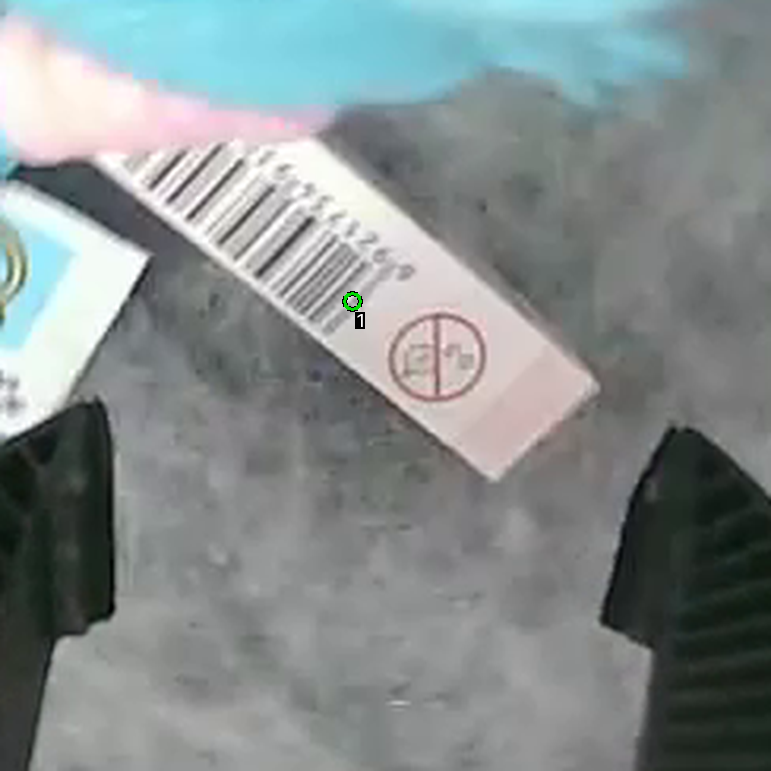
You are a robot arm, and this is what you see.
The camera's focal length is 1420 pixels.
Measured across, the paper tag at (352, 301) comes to 1.6 cm.
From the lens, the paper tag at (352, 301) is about 14.5 cm away.
